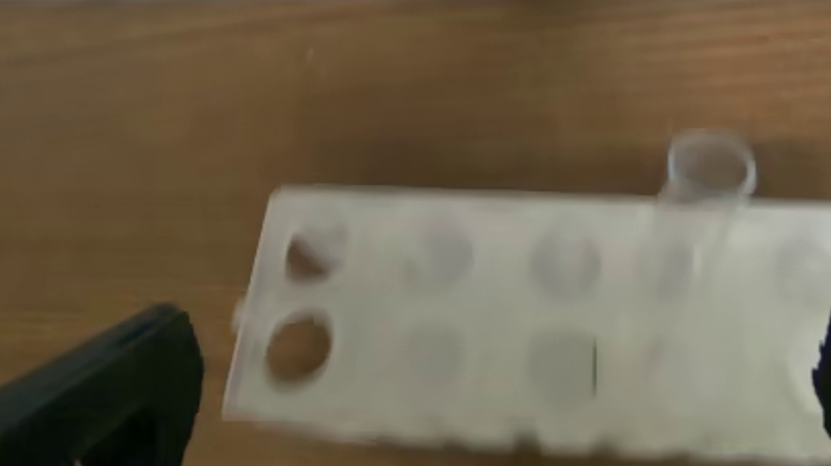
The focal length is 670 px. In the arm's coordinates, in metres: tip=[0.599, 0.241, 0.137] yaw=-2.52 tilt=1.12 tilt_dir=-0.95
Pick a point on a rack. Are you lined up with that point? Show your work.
Rack: at (467, 351)
Spot straight below the gripper: (529, 400)
Error right in the image ~ -0.015 m
Error up in the image ~ 0.010 m
Image right, in the arm's axes = (cos(yaw), sin(yaw)) = (cos(-2.52), sin(-2.52)) = (-0.813, -0.582)
Image up, in the arm's axes = (-sin(yaw), cos(yaw)) = (0.582, -0.813)
Move = error right * image right + error up * image up = -0.015 * (-0.813, -0.582) + 0.010 * (0.582, -0.813) = (0.018, 0.001) m
Target = tip + move = (0.599, 0.241) + (0.018, 0.001) = (0.617, 0.242) m
Distance to move = sqrt(0.018**2 + 0.001**2) = 0.018 m
Lined up (within 0.02 m)? 0.018 < 0.02, so yes
